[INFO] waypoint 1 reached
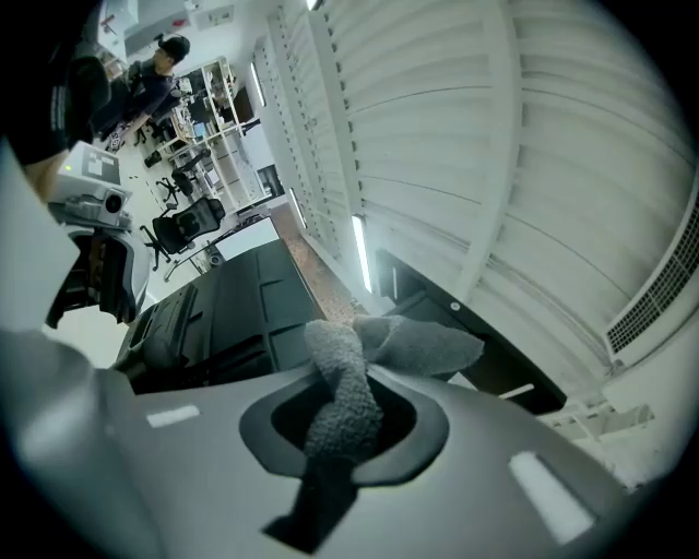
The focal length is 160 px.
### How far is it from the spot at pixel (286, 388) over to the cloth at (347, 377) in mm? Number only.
31

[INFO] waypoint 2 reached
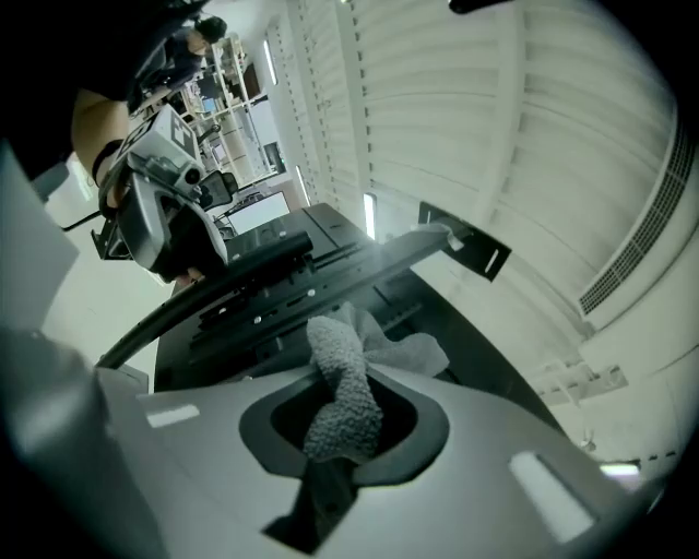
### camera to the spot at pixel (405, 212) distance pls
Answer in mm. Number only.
1983

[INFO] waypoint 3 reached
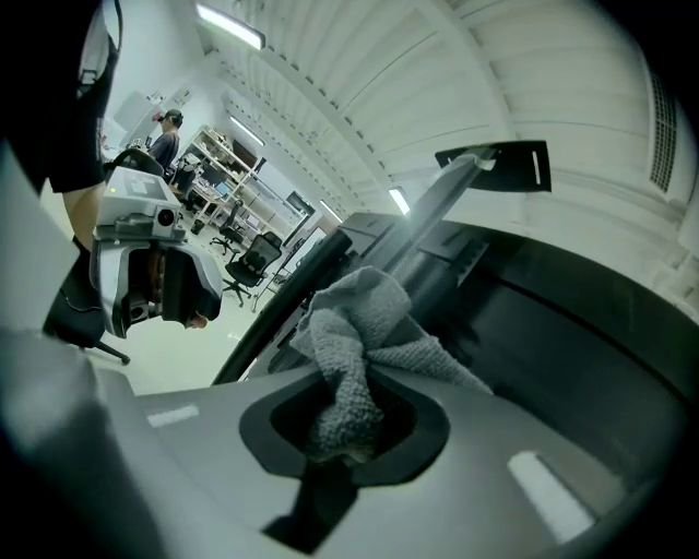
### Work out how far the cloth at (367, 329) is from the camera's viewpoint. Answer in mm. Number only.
103

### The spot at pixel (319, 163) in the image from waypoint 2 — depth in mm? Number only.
3089

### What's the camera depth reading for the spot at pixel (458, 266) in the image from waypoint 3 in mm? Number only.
238

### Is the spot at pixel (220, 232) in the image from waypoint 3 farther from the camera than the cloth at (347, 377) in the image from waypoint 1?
Yes

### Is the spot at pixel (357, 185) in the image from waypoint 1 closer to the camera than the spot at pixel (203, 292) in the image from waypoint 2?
No

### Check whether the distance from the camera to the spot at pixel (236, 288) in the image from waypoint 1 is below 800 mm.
Yes

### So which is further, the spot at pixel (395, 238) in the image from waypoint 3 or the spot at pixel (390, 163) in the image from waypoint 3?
spot at pixel (390, 163) in the image from waypoint 3

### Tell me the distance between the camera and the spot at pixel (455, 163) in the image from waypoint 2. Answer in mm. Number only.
1086

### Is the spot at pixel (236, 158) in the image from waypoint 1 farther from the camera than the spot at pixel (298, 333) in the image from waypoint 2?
Yes

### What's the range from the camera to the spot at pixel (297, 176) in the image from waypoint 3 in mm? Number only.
4286

